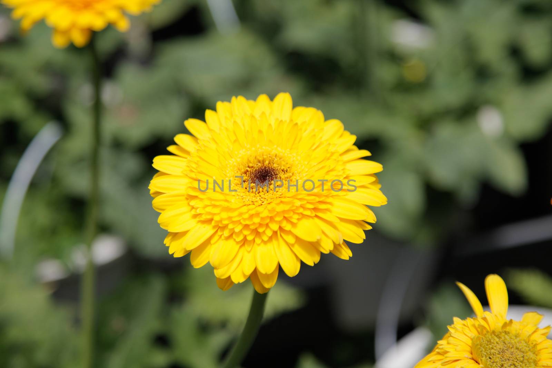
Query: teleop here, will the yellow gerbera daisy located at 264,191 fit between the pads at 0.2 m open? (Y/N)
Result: Y
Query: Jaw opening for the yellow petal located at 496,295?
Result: 0.008 m
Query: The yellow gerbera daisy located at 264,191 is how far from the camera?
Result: 0.306 m
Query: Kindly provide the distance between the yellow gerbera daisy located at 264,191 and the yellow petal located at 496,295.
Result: 0.105 m
